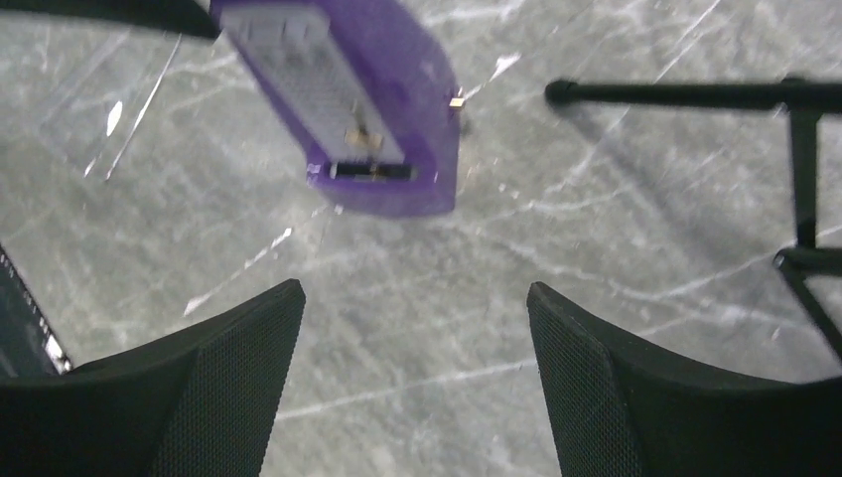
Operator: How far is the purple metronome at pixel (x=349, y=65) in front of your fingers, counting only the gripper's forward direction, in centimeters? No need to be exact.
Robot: about 7 centimeters
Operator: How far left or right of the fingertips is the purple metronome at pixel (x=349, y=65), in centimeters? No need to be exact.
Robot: left: 2 centimeters
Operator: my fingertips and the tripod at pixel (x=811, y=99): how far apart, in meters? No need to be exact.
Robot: about 0.16 meters
